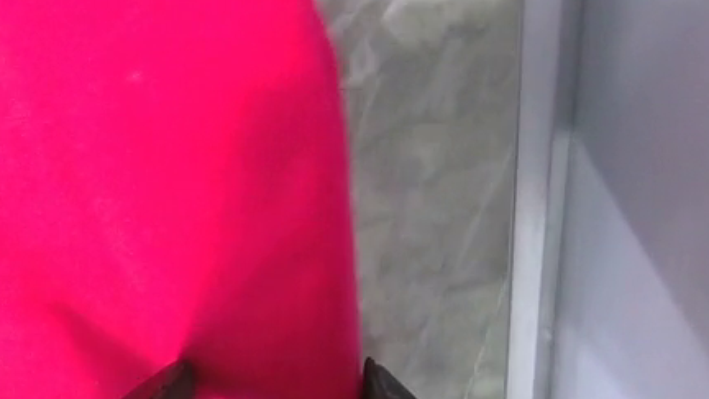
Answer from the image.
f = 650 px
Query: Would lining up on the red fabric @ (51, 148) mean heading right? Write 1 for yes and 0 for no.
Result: 0
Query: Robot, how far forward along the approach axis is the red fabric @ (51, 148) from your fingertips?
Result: Looks like 2.7 centimeters.
